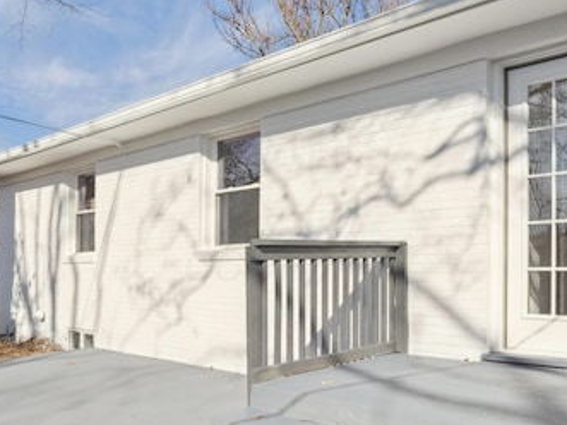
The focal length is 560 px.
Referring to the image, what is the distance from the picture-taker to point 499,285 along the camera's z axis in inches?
160

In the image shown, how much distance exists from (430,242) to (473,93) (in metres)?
1.14

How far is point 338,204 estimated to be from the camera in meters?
5.02

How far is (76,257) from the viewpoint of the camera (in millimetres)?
8279

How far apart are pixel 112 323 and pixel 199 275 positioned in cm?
204

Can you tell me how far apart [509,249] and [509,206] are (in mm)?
316

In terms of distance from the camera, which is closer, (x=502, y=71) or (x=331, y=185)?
(x=502, y=71)

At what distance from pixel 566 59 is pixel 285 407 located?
3.04 m

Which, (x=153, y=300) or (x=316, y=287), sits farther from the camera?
(x=153, y=300)

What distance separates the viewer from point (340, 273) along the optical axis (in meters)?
4.06

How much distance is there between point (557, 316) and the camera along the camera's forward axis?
3806 millimetres

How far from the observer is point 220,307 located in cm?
593

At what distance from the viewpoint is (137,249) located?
23.5 feet

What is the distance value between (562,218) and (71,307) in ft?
22.8

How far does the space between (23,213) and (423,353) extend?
308 inches

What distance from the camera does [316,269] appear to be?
3.84 metres

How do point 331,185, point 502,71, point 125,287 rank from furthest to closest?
point 125,287 → point 331,185 → point 502,71

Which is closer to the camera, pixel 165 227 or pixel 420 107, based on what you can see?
pixel 420 107

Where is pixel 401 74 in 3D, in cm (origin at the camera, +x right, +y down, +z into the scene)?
(97, -111, 468)

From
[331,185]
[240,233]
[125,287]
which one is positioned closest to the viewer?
[331,185]

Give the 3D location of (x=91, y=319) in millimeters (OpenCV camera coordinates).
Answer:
(-2729, 1542, 7931)

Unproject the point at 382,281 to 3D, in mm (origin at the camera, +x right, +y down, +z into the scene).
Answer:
(793, 560, 4404)

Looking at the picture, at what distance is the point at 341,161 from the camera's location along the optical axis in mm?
5047
